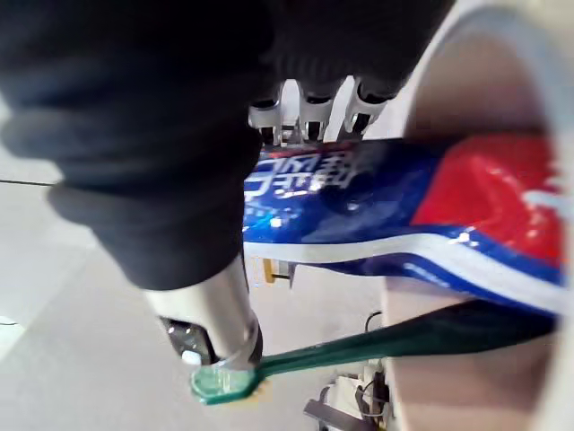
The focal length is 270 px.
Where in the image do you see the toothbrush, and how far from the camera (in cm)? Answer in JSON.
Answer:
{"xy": [359, 345], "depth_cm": 11.4}

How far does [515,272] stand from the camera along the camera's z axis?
75 millimetres

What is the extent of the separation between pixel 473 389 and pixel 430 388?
1.4 centimetres

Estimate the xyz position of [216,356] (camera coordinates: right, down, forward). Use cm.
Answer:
(-2.0, 4.3, 8.9)

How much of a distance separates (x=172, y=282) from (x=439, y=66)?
171 millimetres

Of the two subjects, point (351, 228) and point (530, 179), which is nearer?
point (530, 179)

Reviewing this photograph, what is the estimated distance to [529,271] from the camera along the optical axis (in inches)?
2.85

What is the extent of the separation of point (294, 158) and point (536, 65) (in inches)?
4.05

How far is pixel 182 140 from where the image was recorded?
0.049 meters

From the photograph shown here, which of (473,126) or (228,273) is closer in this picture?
(228,273)

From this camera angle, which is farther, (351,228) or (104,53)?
(351,228)

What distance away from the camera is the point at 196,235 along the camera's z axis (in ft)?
0.207

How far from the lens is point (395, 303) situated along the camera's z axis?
0.463 feet

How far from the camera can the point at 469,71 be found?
5.15 inches

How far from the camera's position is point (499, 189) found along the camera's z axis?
81 mm

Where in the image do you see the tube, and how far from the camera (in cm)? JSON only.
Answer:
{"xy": [404, 206], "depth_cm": 9.7}

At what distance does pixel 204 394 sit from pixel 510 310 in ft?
0.404

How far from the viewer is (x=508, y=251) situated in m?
0.075

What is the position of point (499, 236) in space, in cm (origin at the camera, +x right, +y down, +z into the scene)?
(6.4, 0.3, 7.7)
